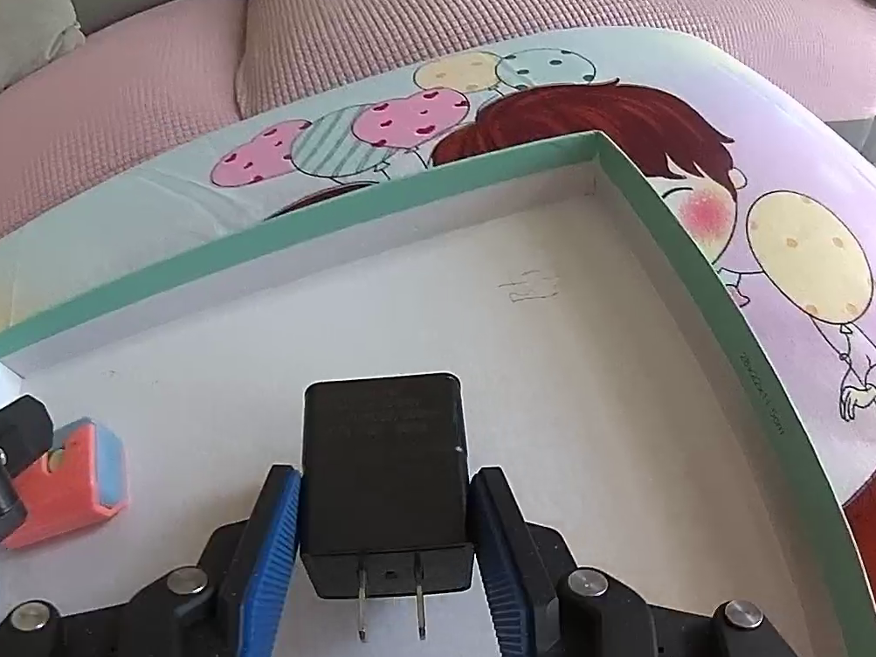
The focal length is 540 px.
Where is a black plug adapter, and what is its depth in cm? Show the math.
Position in the image: (381, 442)
Opposite edges: (376, 379), (389, 596)
Size in the image = sqrt((389 - 376)**2 + (596 - 379)**2) = 217 px
Physical size ~ 5.3 cm
Depth = focal length * physical size / size in the image = 540 * 5.3 / 217 = 13.2 cm
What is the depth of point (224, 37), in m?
0.531
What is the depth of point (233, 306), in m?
0.213
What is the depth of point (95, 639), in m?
0.066
